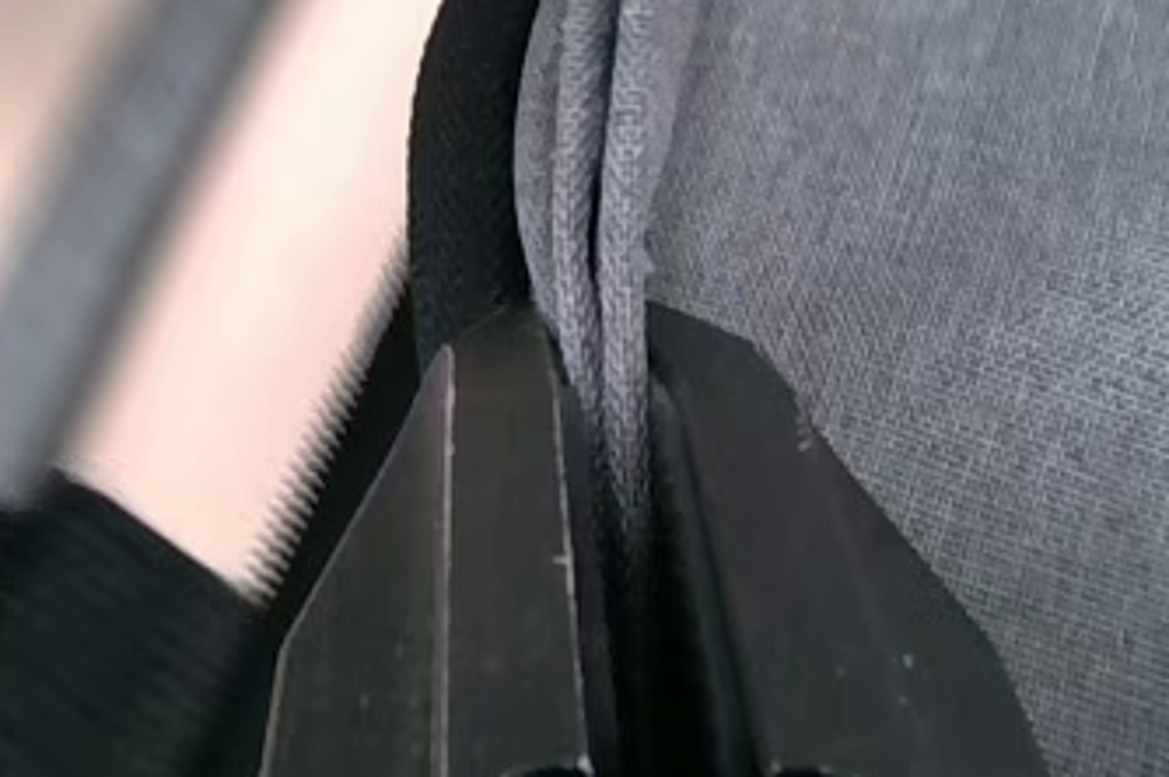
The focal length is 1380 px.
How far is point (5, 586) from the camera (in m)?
0.142
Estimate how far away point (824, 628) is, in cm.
6.3
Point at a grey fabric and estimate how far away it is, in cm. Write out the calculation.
Position in the image: (36, 344)
Endpoints: (77, 124), (181, 174)
Apparent span = sqrt((181 - 77)**2 + (174 - 124)**2) = 115 px
Physical span ~ 1.3 cm
Depth = focal length * physical span / apparent span = 1380 * 1.3 / 115 = 15.6 cm
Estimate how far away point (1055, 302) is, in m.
0.098
